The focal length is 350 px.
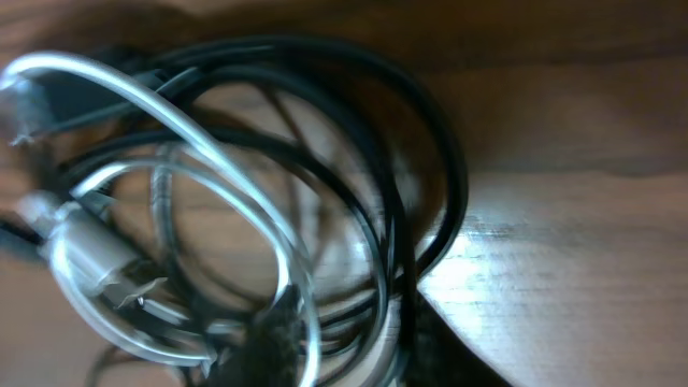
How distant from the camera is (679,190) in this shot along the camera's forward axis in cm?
8.2

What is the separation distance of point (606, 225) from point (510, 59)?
5.1 cm

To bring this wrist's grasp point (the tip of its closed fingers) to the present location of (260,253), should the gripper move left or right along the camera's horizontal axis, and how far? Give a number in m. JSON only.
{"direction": "left", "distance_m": 0.028}

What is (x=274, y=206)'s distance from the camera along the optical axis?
102mm

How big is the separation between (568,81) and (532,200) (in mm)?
31

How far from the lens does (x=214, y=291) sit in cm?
13.6

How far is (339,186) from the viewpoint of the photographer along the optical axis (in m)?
0.099

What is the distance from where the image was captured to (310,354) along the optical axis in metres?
0.115

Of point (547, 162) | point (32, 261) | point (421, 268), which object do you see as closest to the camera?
point (547, 162)

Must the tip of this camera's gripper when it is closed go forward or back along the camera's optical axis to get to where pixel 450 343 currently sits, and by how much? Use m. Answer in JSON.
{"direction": "back", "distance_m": 0.033}

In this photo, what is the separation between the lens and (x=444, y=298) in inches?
4.48

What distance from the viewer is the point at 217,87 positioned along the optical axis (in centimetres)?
9.4

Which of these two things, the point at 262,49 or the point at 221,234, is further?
the point at 221,234

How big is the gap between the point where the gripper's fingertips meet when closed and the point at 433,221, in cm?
3.8

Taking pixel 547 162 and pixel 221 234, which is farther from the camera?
pixel 221 234

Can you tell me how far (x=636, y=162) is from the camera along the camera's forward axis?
81mm

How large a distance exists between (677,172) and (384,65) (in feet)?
0.239

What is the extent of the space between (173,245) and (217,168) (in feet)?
0.145

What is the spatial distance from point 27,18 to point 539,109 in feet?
0.457

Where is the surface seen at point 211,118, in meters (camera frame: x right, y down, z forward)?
(-0.037, -0.021, 0.099)

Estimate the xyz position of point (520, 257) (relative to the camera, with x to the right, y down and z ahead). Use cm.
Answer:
(5.2, 1.9, 10.0)

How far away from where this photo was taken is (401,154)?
0.093 m

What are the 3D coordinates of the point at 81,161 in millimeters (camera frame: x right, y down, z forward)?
(-84, -10, 112)

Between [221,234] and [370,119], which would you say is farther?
[221,234]

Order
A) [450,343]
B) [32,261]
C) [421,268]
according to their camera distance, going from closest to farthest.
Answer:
[450,343], [421,268], [32,261]

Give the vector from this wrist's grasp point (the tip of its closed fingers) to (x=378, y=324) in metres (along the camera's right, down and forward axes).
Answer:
(0.012, 0.008, 0.017)
